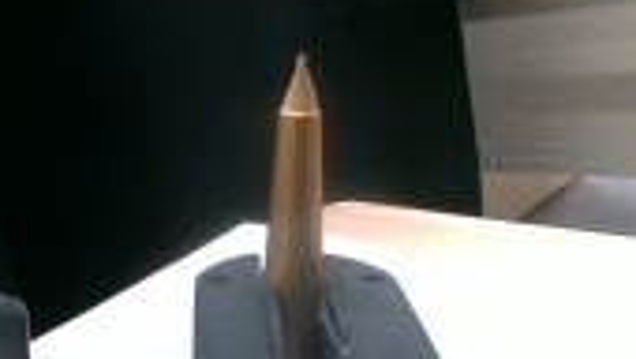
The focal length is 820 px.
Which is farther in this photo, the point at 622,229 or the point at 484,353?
the point at 622,229

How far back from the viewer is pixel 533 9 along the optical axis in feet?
5.673

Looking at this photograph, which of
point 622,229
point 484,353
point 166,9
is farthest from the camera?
point 622,229

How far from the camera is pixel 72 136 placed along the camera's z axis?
59.90 inches

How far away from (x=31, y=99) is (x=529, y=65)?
1.010m

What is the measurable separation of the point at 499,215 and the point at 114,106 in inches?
40.25

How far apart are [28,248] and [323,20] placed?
2.303 feet

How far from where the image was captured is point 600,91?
1.692 meters

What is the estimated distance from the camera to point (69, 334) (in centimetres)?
58.1

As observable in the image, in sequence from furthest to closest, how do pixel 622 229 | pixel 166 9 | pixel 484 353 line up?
1. pixel 622 229
2. pixel 166 9
3. pixel 484 353

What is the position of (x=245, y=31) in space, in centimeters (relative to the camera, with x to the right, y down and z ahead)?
(-16.0, -30.8, 175.9)

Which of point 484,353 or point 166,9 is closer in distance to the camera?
point 484,353

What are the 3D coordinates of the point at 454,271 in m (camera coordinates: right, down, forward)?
(0.085, 0.059, 0.526)

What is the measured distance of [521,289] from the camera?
0.485 meters

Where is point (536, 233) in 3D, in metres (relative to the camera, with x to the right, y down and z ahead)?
(0.152, 0.040, 0.597)

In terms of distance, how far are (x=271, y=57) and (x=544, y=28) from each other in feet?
1.793

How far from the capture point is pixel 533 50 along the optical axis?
69.54 inches

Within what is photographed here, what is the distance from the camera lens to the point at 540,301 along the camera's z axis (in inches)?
18.41

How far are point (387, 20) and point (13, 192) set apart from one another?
736mm

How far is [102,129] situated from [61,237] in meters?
0.228

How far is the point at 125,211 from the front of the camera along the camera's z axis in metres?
1.607

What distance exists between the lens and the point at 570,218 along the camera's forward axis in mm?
2100
